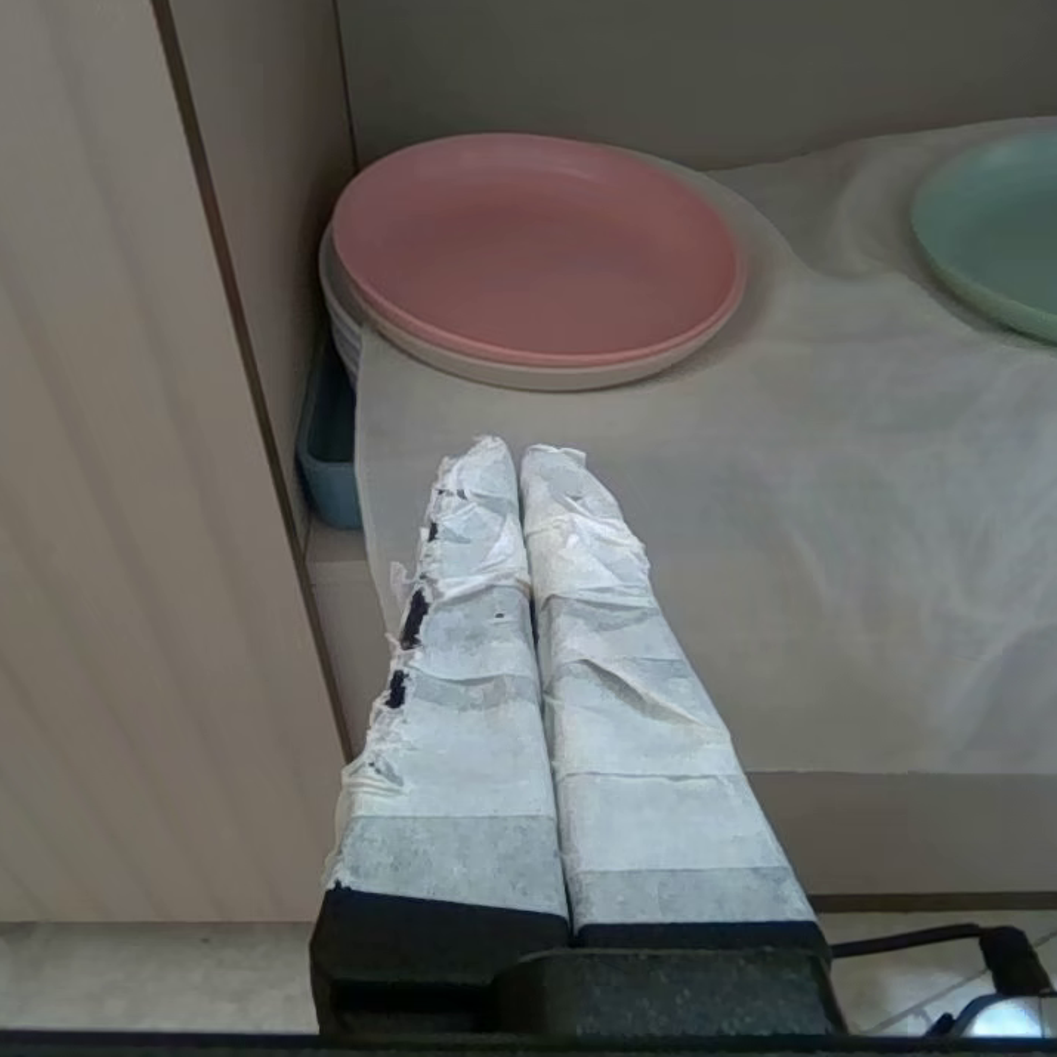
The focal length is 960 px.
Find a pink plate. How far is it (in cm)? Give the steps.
Position in the image: (535, 253)
Opposite edges: (334, 245), (740, 256)
Apparent size = sqrt((740 - 334)^2 + (256 - 245)^2) = 406 px
Actual size: about 19.4 cm
Distance from the camera = focal length * actual size / apparent size = 960 * 19.4 / 406 = 45.9 cm
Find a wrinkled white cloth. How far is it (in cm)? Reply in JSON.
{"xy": [1016, 549], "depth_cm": 41.4}
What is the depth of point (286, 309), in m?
0.405
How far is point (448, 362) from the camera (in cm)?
40.9
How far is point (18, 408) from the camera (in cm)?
35.1
